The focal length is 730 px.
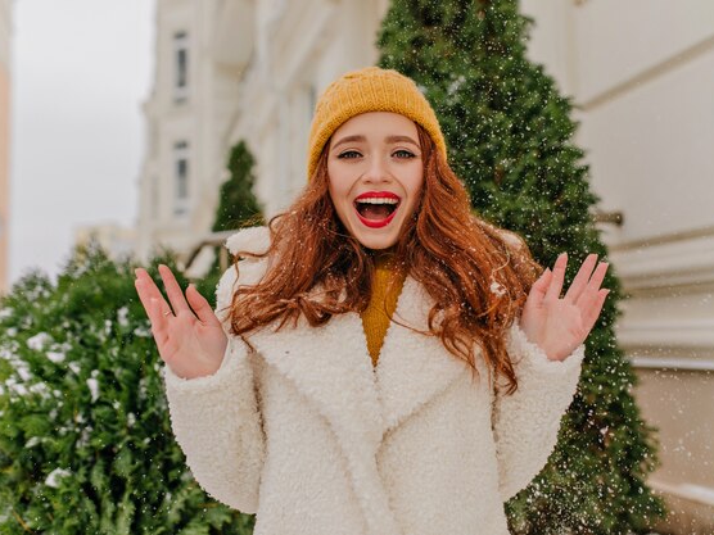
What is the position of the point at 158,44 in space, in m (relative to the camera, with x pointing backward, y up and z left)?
(-22.11, 6.76, 6.00)

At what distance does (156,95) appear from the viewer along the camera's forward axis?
22.7 metres

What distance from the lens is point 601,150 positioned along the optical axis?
140 inches

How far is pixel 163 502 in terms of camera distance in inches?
94.0

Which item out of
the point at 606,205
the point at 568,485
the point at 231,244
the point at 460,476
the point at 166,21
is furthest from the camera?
the point at 166,21

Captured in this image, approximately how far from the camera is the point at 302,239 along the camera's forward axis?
1703 millimetres

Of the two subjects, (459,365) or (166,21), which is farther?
(166,21)

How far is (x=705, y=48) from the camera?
287 centimetres

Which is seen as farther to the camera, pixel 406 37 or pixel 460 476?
pixel 406 37

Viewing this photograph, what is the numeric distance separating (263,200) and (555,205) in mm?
8970

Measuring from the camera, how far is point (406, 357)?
1550 millimetres

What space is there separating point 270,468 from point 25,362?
1.38m

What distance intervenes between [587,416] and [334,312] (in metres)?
1.29

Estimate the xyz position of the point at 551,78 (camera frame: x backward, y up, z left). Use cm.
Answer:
(-260, 68, -70)

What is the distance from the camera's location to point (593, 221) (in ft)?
8.77

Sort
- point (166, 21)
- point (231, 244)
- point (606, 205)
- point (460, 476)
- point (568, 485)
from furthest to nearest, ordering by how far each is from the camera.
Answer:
point (166, 21) > point (606, 205) > point (568, 485) > point (231, 244) > point (460, 476)

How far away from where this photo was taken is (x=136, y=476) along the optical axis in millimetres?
2388

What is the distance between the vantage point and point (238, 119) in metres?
14.7

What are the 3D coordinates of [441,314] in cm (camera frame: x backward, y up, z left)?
(-159, -10, -18)

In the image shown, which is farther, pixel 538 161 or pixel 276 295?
pixel 538 161

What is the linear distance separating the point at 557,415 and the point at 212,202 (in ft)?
48.8

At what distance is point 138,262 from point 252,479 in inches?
66.3

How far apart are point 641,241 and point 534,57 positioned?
3.94ft
